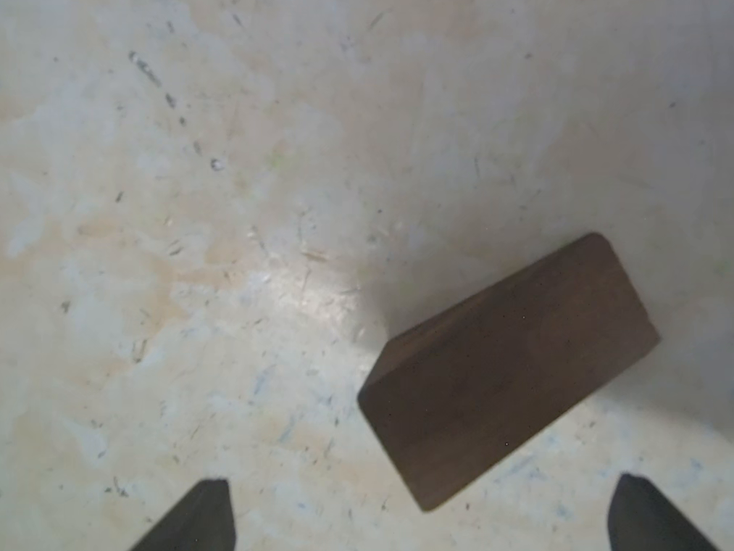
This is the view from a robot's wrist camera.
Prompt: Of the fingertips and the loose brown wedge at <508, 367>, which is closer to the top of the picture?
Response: the loose brown wedge at <508, 367>

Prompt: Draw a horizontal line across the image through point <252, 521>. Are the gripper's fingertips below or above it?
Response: above

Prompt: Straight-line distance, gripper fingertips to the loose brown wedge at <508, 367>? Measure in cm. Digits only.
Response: 2.7

